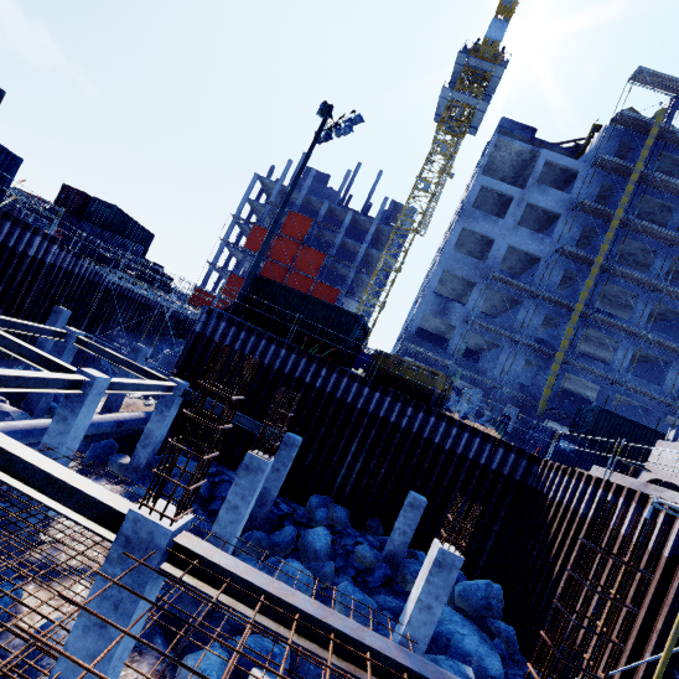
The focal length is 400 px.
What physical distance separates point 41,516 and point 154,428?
4959mm

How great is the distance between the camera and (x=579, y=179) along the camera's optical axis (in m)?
34.2

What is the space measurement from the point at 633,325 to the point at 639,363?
6102mm

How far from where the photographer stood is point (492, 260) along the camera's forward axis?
33.6m

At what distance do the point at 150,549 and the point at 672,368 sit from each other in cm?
3901

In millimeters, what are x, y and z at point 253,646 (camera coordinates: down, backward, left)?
(6810, -8400, 1916)

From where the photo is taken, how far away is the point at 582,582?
4.38 meters

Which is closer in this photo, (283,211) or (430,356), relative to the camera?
(283,211)

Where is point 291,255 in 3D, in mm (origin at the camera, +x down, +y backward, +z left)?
(-11941, -57789, 7002)

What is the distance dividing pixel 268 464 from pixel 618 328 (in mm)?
32500

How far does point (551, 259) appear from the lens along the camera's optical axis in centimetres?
3338

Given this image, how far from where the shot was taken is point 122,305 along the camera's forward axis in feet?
102

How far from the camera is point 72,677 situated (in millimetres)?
4319

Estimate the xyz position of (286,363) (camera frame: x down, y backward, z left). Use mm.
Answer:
(1106, -17362, 2347)

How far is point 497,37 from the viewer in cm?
4902

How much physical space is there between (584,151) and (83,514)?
4332 cm

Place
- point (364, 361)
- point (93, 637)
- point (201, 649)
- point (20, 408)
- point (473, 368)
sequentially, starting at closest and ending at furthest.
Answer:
point (93, 637), point (201, 649), point (20, 408), point (364, 361), point (473, 368)

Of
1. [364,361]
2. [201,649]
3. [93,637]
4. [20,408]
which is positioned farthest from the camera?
[364,361]

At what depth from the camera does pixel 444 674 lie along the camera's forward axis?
445 cm

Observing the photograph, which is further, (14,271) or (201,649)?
(14,271)

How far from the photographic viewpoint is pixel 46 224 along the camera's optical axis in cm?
2956

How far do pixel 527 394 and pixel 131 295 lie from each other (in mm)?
32666

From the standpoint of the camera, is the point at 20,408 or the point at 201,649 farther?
the point at 20,408
